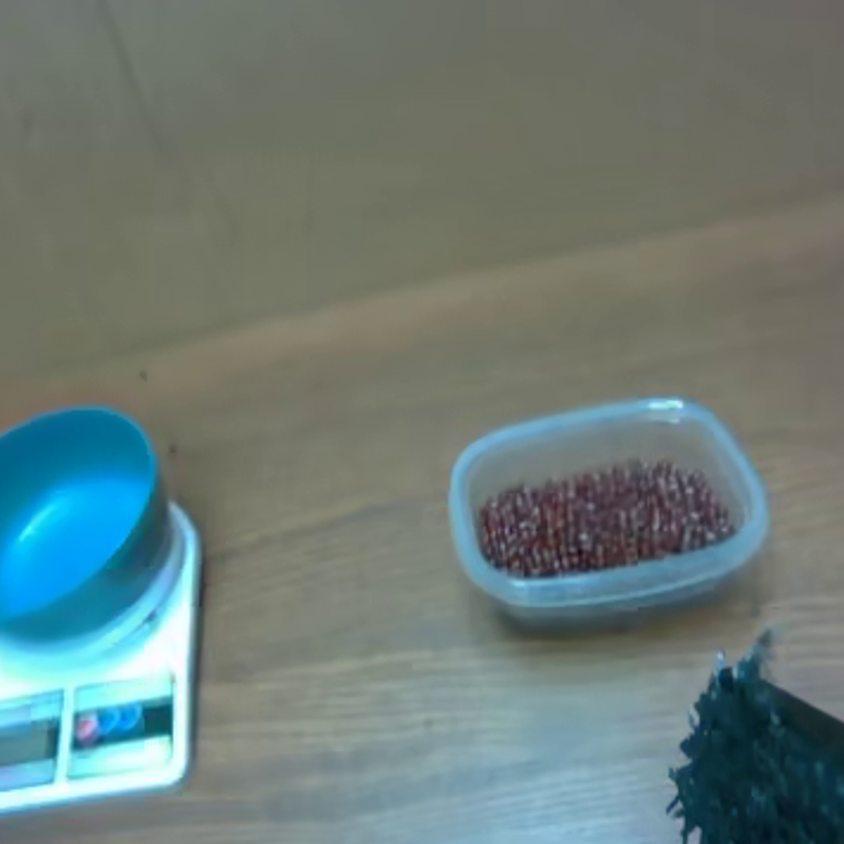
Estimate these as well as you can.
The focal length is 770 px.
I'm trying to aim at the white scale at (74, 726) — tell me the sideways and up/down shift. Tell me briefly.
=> It needs 0.156 m to the left and 0.290 m down.
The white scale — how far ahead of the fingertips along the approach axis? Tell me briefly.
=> 0.274 m along the approach axis.
